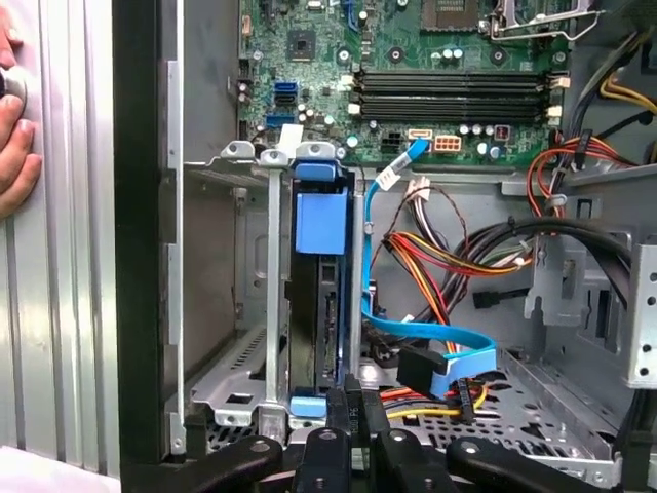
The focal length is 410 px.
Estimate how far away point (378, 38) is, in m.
0.30
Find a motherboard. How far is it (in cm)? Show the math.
Location: (375, 76)
Edge pixels: (237, 81), (567, 84)
Span in the image = √((567 − 237)² + (84 − 81)²) = 330 px
True span ≈ 23.4 cm
Depth = focal length × true span ÷ span in the image = 410 × 23.4 ÷ 330 = 29.1 cm
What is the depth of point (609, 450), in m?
0.18
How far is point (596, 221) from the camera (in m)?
0.25
